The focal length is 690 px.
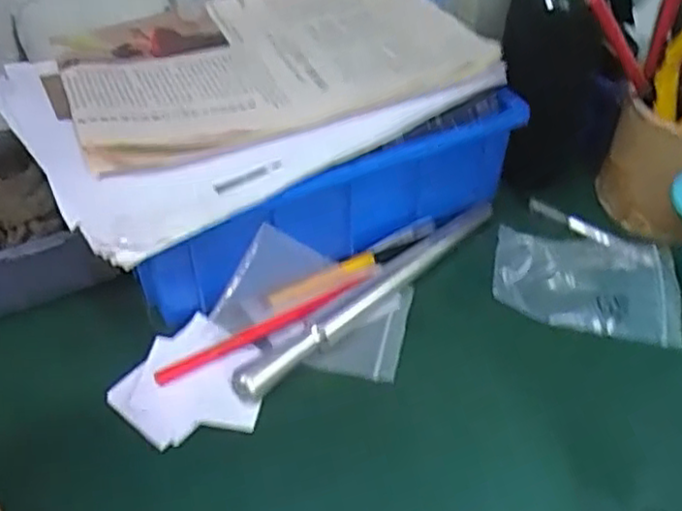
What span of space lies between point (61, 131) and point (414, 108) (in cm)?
24.9

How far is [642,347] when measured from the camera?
436 millimetres

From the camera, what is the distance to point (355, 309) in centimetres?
44.5

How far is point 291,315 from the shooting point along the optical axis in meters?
0.446

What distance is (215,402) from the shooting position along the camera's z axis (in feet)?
1.319

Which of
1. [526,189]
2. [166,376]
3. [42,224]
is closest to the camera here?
[166,376]

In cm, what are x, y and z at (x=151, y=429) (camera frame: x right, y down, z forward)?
(-10.7, 9.8, 39.3)

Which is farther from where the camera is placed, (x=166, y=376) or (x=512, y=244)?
(x=512, y=244)

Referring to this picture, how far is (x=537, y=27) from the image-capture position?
465mm

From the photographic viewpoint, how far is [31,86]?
560mm

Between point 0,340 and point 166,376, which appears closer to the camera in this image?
point 166,376

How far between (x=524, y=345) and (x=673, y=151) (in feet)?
0.584

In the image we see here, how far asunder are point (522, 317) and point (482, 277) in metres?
0.039

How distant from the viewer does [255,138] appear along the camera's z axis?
1.461 feet

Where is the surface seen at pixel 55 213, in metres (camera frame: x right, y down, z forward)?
(-0.186, -0.027, 0.454)

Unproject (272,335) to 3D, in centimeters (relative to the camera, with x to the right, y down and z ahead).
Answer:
(-4.3, 5.0, 43.4)

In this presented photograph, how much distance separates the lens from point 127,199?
1.421ft

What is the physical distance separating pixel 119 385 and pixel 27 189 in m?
0.151

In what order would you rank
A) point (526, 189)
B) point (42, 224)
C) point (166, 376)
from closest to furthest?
point (166, 376) → point (42, 224) → point (526, 189)

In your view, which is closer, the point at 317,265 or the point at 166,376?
the point at 166,376

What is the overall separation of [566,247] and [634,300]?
5.7 cm

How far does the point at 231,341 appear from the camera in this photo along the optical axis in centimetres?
43.1

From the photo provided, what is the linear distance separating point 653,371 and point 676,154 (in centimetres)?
15.9
